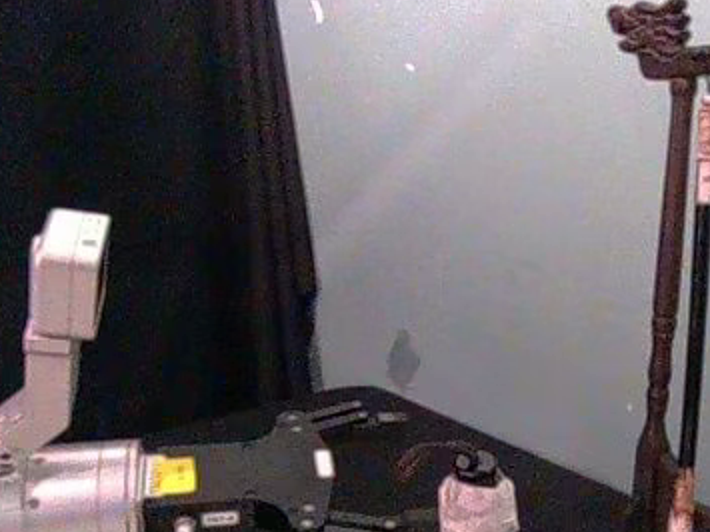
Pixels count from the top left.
Q: distance between the point at 171,315 and the point at 69,5? Answer in mm.
approximately 376 millimetres
What distance separates the point at 361,505 from the point at 317,363? Answer in mm.
approximately 460 millimetres
The point at 69,5 is how far from the camera? Answer in mm.
approximately 948 millimetres
